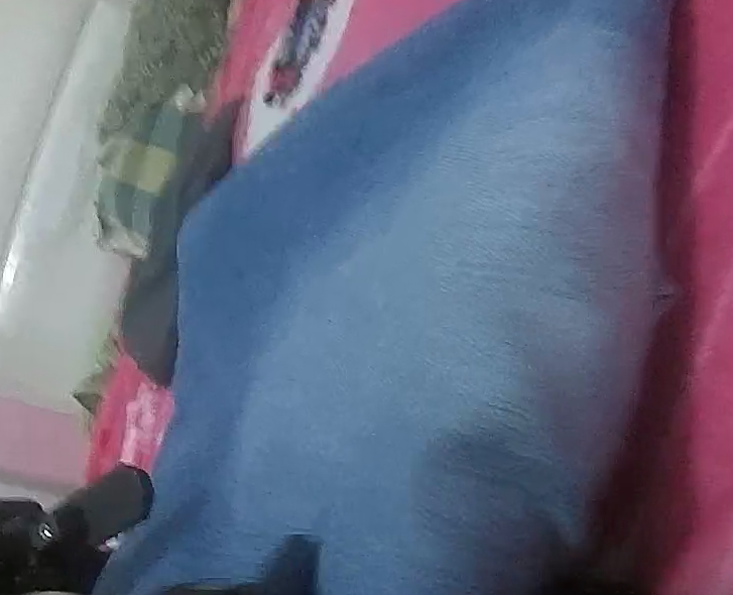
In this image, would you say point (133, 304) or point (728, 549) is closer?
point (728, 549)

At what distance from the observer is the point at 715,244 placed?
0.416 ft

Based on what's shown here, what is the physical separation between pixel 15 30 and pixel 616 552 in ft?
3.914

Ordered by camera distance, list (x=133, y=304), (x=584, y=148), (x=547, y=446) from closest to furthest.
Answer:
(x=547, y=446)
(x=584, y=148)
(x=133, y=304)

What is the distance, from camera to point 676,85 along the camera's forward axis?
147 millimetres

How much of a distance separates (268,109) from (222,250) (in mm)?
357

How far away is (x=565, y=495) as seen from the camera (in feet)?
0.318

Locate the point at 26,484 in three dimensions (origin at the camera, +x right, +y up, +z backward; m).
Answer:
(-0.521, -0.273, -1.033)

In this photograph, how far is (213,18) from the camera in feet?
2.874

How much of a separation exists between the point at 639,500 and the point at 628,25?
3.48 inches

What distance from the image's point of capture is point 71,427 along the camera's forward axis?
1.016 meters

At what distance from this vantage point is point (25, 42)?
104.4 centimetres

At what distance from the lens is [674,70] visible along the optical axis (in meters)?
0.148

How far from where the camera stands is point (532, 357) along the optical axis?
10.3 cm

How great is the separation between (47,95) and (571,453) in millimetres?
1129

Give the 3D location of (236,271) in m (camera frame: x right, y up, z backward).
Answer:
(-0.046, 0.009, -0.261)
